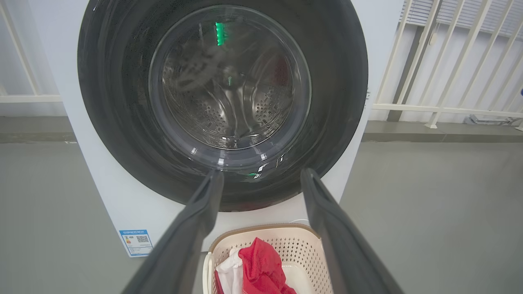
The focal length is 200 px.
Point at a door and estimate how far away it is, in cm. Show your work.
Position in the image: (123, 102)
Edge pixels: (85, 105), (363, 105)
Size in the image = 363 - 85 = 278 px
Actual size ~ 49.9 cm
Distance from the camera = focal length * actual size / size in the image = 200 * 49.9 / 278 = 35.9 cm
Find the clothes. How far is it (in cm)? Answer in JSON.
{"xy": [261, 270], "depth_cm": 41.2}
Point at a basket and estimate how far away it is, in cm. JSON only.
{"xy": [298, 245], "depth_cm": 57.3}
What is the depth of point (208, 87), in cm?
41.3
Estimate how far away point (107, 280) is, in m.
0.53
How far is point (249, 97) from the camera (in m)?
0.43
